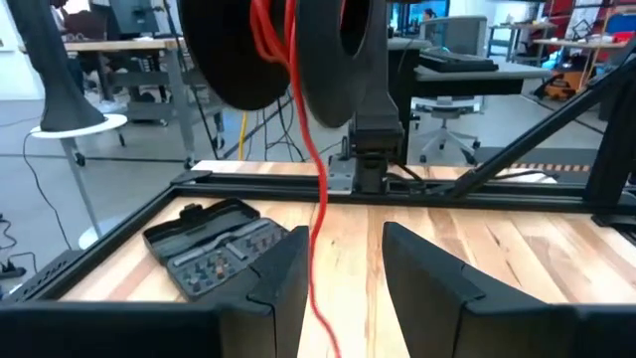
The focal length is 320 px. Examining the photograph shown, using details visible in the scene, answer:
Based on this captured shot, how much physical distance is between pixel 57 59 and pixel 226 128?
209.3 centimetres

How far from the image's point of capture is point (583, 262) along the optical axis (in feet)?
1.351

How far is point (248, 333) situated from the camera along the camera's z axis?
4.0 cm

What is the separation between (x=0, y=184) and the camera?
8.403ft

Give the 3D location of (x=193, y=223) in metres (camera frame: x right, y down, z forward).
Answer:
(-0.202, 0.065, 0.510)

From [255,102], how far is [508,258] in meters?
0.433

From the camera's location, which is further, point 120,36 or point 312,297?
point 120,36

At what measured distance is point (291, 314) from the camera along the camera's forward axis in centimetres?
6.8

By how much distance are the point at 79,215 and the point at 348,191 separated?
2.242 metres

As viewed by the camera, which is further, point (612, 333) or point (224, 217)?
point (224, 217)

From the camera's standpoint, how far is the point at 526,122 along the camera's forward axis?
3.392 m

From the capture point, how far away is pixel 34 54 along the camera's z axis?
1.416 metres

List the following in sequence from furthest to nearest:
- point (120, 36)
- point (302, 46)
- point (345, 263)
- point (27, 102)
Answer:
1. point (27, 102)
2. point (120, 36)
3. point (345, 263)
4. point (302, 46)

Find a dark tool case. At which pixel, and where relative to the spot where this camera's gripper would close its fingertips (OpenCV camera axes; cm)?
[214,244], offset (-15.5, 6.5, 32.7)

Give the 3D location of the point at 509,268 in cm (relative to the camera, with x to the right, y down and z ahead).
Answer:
(23.9, 11.0, 40.5)

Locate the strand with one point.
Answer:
(320, 219)

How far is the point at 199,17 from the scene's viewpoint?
0.084 meters

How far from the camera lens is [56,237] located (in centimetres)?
187.5

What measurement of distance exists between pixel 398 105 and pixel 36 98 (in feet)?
18.962
